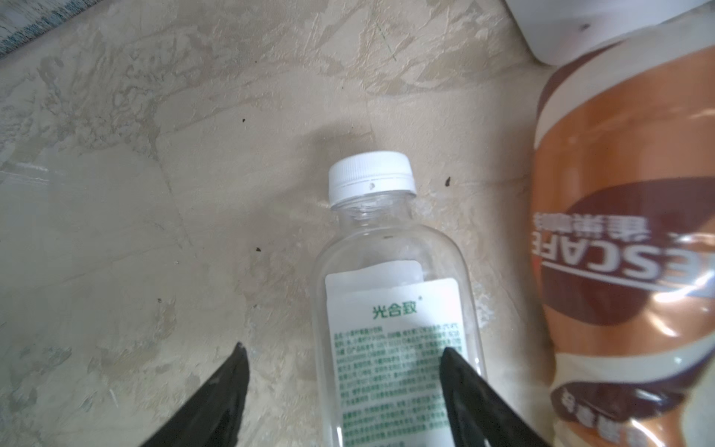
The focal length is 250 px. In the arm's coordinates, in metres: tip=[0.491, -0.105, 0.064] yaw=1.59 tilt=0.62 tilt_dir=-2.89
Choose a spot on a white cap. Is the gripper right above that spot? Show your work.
White cap: at (368, 173)
Spot straight below the gripper: (355, 326)
Offset right in the picture ≈ 0.011 m
Offset up in the picture ≈ 0.069 m
Picture right, in the arm's axes = (cos(yaw), sin(yaw)) = (cos(1.59), sin(1.59)) = (-0.019, 1.000)
Picture up, in the arm's axes = (-sin(yaw), cos(yaw)) = (-1.000, -0.019)
Move = offset right × picture right + offset up × picture up = 0.011 × (-0.019, 1.000) + 0.069 × (-1.000, -0.019) = (-0.069, 0.010) m
Goal = tip + move = (0.491, -0.105) + (-0.069, 0.010) = (0.422, -0.095) m
Length of the move = √((-0.069)² + 0.010²) = 0.070 m
Lined up (within 0.02 m)? 0.070 ≥ 0.02, so no
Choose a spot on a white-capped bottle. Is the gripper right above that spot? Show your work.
White-capped bottle: at (383, 342)
Spot straight below the gripper: (355, 326)
Offset right in the picture ≈ 0.016 m
Offset up in the picture ≈ 0.008 m (measured in the arm's xy plane; from this camera angle, the point appears below the landing spot)
Picture right, in the arm's axes = (cos(yaw), sin(yaw)) = (cos(1.59), sin(1.59)) = (-0.019, 1.000)
Picture up, in the arm's axes = (-sin(yaw), cos(yaw)) = (-1.000, -0.019)
Move = offset right × picture right + offset up × picture up = 0.016 × (-0.019, 1.000) + 0.008 × (-1.000, -0.019) = (-0.008, 0.016) m
Goal = tip + move = (0.491, -0.105) + (-0.008, 0.016) = (0.483, -0.089) m
Length of the move = √((-0.008)² + 0.016²) = 0.018 m
Lined up (within 0.02 m)? 0.018 < 0.02, so yes
